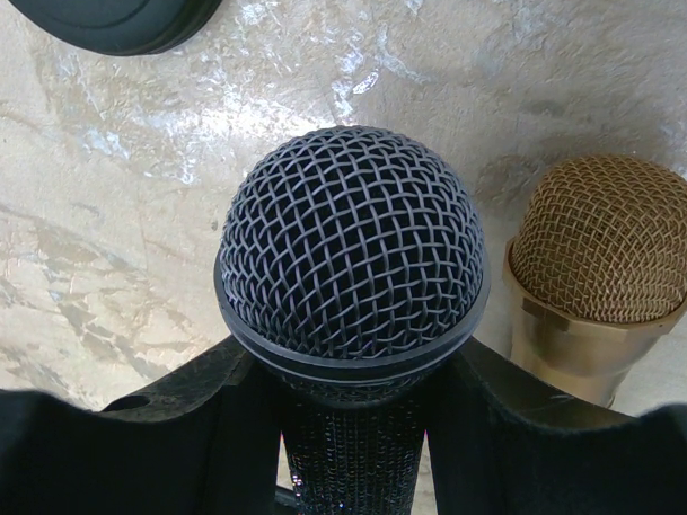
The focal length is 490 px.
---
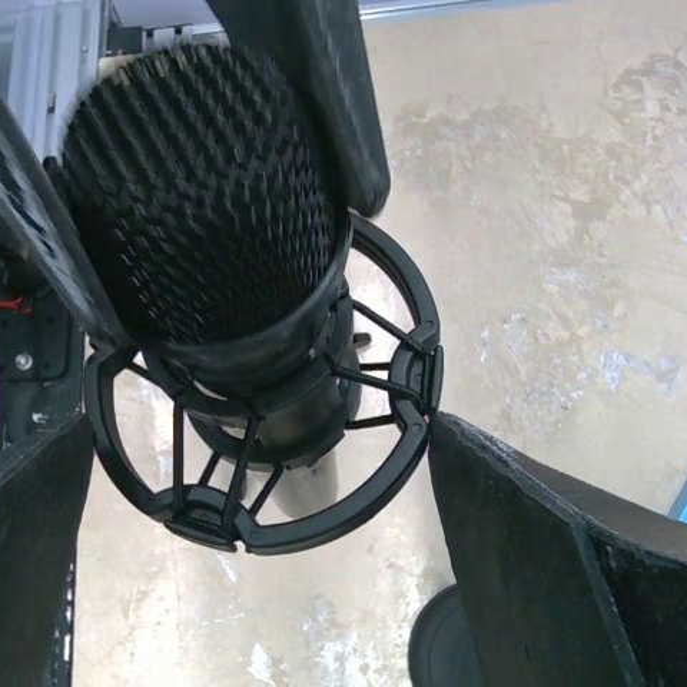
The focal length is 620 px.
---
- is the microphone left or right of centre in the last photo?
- Left
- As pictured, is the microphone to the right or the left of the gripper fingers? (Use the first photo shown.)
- Right
